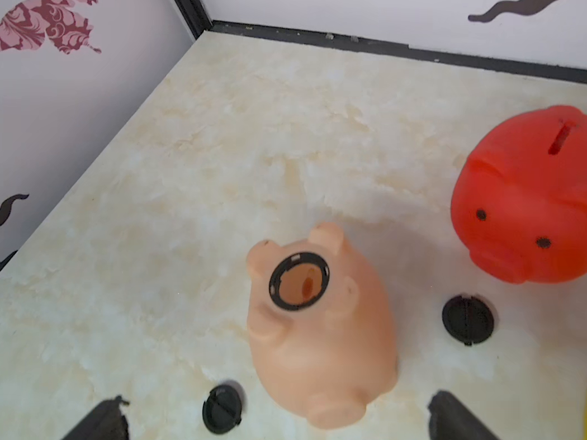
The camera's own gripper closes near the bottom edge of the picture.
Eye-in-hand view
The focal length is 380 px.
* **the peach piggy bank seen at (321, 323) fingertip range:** 14.3 cm
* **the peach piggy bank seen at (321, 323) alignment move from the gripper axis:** 2.7 cm right; 7.8 cm down
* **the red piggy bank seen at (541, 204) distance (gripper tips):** 21.6 cm
